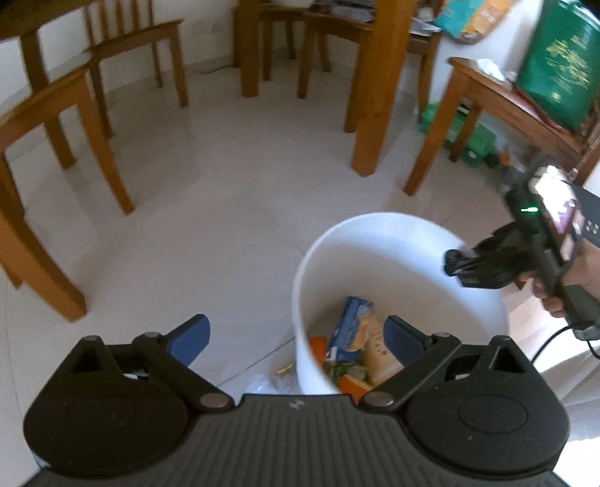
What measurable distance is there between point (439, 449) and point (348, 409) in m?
0.024

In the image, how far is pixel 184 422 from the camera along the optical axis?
0.051 metres

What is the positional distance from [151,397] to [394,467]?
0.191ft

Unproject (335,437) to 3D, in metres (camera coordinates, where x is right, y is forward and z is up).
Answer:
(0.006, 0.049, -0.037)

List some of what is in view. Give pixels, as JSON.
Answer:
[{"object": "green bag", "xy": [558, 64]}, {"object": "blue snack box", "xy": [352, 321]}, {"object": "thick table leg", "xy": [375, 93]}, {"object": "white bin", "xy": [375, 225]}, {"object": "small golden wrapper", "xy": [283, 369]}]

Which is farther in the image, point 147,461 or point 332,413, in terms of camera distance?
point 332,413

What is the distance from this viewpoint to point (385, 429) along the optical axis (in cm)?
5.1

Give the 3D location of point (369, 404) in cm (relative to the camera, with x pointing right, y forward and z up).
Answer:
(1.5, 6.1, -3.5)

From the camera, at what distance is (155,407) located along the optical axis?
5.3 cm

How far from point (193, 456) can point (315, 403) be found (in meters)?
0.032

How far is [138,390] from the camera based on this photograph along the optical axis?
0.189 ft

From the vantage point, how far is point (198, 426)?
0.050 meters

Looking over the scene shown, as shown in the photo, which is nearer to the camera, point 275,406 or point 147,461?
point 147,461

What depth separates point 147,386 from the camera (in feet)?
0.197

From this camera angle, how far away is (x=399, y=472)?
39 mm

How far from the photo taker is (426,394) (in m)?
0.061
